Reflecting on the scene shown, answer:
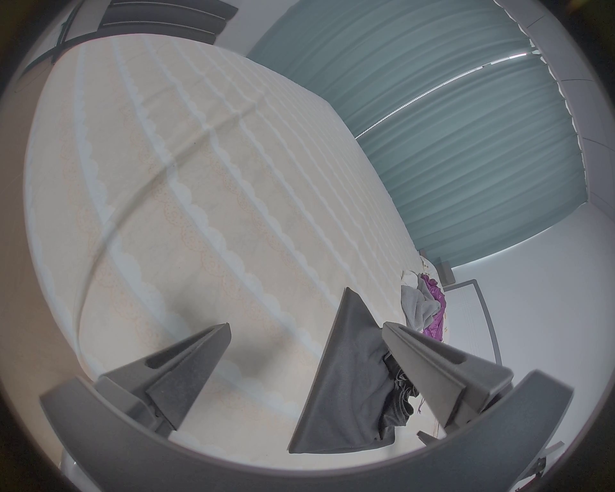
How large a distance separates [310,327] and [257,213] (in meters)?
0.156

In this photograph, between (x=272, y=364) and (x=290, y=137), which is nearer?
(x=272, y=364)

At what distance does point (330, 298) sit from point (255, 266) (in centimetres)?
12.8

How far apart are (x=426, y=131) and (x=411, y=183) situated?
489 millimetres

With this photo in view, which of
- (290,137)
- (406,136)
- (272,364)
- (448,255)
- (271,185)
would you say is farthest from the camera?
(448,255)

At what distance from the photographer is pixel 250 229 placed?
183mm

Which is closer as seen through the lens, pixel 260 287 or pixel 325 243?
pixel 260 287

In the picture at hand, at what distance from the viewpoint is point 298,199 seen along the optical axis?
26.8 centimetres

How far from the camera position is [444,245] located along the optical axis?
4.827 feet

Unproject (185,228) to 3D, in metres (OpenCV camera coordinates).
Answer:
(-0.110, -0.016, 0.129)

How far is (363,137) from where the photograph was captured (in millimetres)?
1296

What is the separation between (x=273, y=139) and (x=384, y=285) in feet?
1.426

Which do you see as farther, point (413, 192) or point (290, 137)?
point (413, 192)

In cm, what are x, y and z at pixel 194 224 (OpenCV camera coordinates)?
(-10.5, -2.1, 13.7)

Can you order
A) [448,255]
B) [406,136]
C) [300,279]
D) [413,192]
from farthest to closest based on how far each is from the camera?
[448,255]
[413,192]
[406,136]
[300,279]

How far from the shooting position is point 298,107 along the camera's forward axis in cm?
46.5

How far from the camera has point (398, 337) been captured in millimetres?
71

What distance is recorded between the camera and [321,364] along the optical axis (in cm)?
17.9

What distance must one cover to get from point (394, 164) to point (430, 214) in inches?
23.77

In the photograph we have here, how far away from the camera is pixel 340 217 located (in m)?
0.359

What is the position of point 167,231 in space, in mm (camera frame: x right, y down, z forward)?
(-119, -13, 116)

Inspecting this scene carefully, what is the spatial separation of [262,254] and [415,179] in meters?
1.646

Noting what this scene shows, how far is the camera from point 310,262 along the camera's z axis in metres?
0.237
